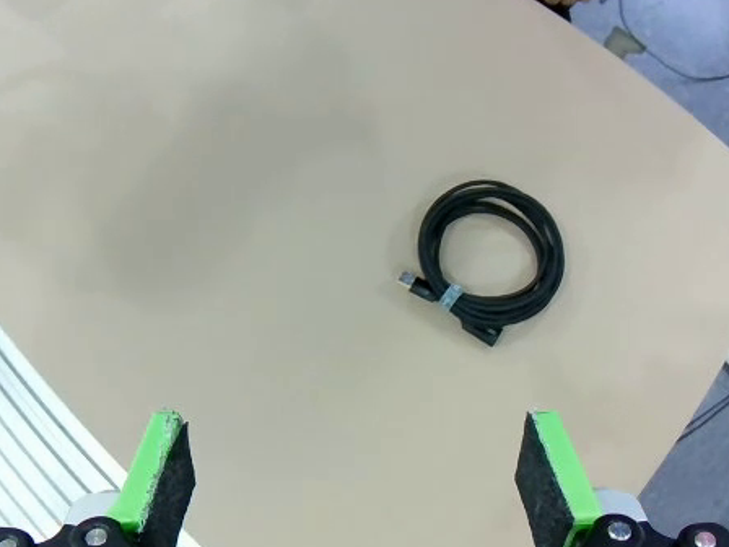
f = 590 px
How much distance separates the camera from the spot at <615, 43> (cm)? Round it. 153 centimeters.
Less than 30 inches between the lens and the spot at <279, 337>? Yep.
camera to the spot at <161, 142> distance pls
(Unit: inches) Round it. 21 inches.
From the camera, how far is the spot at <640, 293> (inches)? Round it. 19 inches.
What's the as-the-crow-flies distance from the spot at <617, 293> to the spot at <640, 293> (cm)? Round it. 2 centimeters.
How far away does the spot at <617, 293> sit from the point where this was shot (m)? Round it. 0.49 meters.
